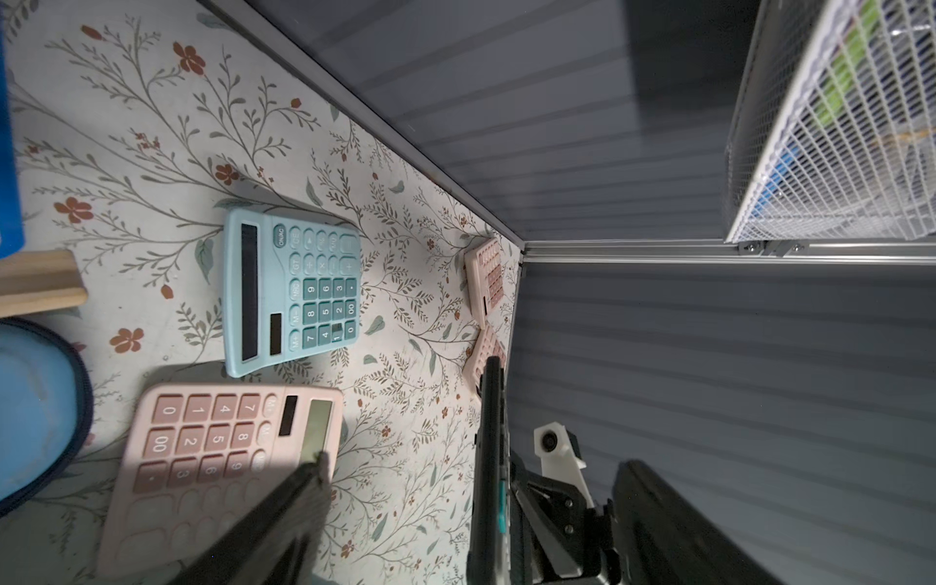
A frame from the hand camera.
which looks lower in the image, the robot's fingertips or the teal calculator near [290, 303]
In the image, the robot's fingertips appear lower than the teal calculator near [290, 303].

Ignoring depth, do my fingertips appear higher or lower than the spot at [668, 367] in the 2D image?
The fingertips are lower in the 2D image.

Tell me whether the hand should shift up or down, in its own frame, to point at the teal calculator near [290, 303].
Move the gripper down.

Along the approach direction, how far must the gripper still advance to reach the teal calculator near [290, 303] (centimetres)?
20 centimetres forward.

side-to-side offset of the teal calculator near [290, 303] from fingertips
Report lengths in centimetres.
Looks like 16 centimetres left.

